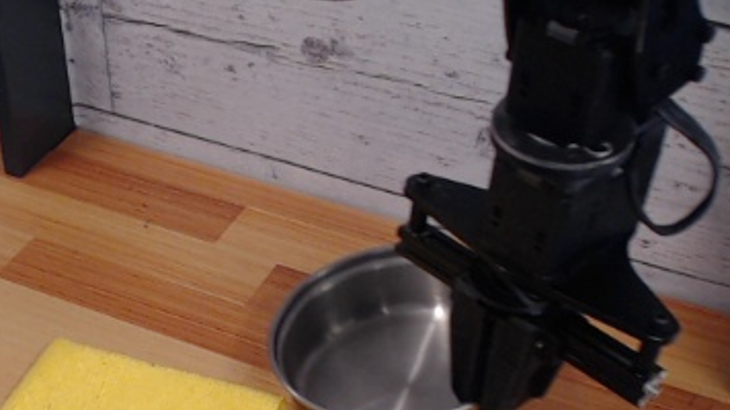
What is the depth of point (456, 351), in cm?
41.6
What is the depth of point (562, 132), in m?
0.342
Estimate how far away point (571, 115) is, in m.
0.338
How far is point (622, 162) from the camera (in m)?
0.363
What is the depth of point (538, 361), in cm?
38.9
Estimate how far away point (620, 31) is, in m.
0.324
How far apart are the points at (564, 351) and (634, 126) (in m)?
0.072
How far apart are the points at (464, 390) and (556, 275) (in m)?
0.063
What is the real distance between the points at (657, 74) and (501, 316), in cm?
9.8
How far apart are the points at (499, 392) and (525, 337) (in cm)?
2.9
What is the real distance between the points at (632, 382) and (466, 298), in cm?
5.9
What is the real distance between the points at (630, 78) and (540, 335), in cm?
8.6
